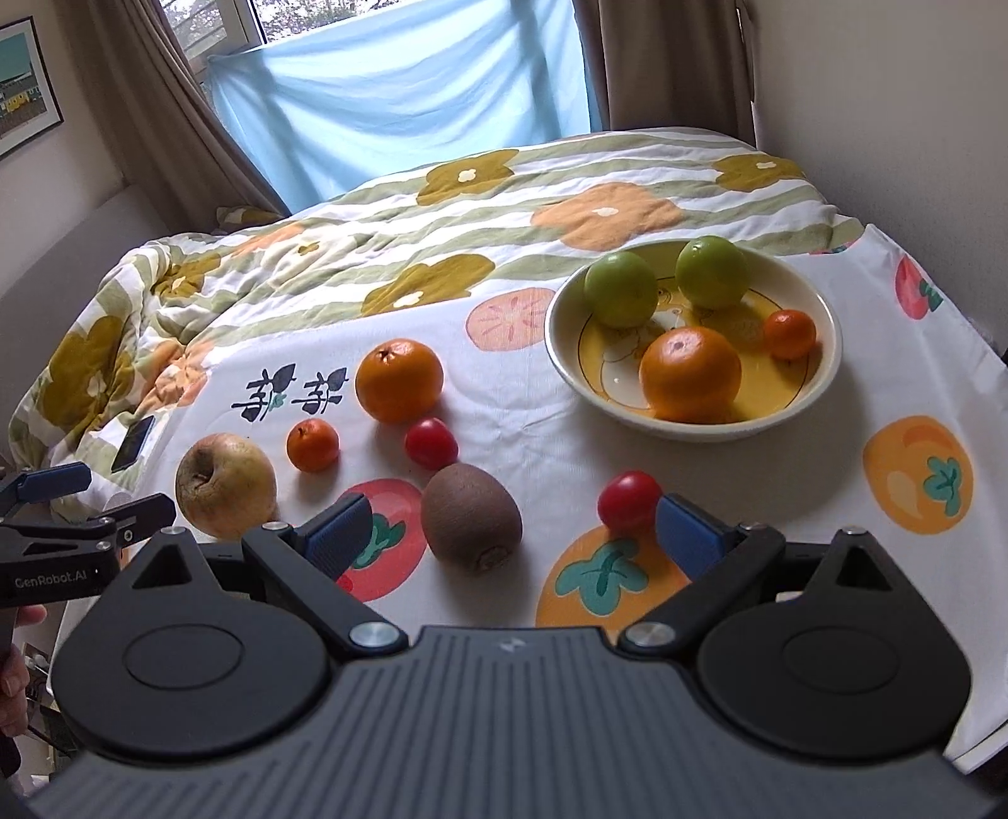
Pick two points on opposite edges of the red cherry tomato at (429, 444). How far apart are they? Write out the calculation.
Real size ≈ 3.0 cm
Endpoints: (408, 455), (452, 434)
Size in pixels = √((452 − 408)² + (455 − 434)²) = 49 px
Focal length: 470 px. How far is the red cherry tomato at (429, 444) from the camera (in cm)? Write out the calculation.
Depth = focal length × real size / size in pixels = 470 × 3.0 / 49 = 28.8 cm
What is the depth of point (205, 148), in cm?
128.1
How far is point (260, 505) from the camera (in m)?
0.262
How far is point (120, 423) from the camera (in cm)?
74.6
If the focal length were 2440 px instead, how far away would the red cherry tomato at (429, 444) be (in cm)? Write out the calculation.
Depth = focal length × real size / size in pixels = 2440 × 3.0 / 49 = 149.4 cm
